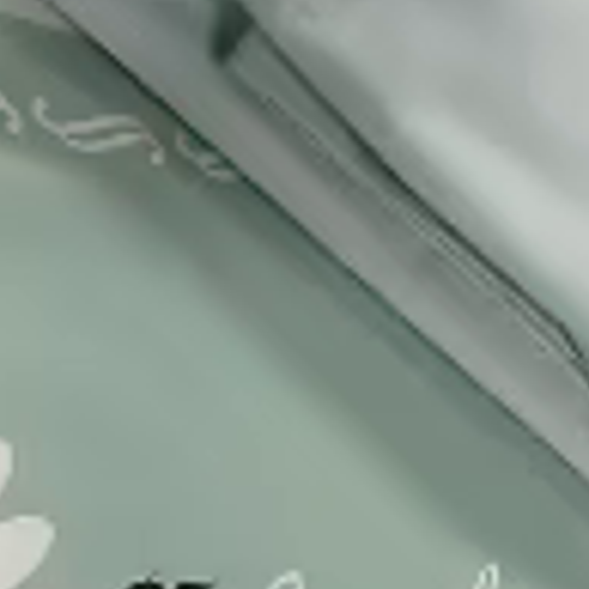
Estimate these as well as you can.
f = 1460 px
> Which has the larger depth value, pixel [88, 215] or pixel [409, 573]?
Pixel [409, 573].
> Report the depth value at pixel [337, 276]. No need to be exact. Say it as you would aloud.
Thirty-four centimetres.
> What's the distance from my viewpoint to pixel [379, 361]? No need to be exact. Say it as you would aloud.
Thirty-five centimetres.
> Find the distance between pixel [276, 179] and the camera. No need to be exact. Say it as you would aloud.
Thirty-three centimetres.
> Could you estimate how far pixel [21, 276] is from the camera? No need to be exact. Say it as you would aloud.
Twenty-nine centimetres.
